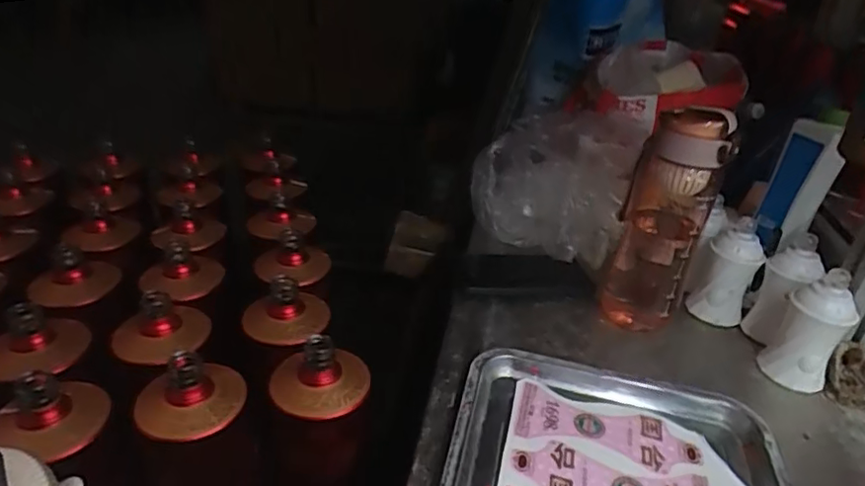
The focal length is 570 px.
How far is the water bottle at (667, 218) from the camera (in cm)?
59.4
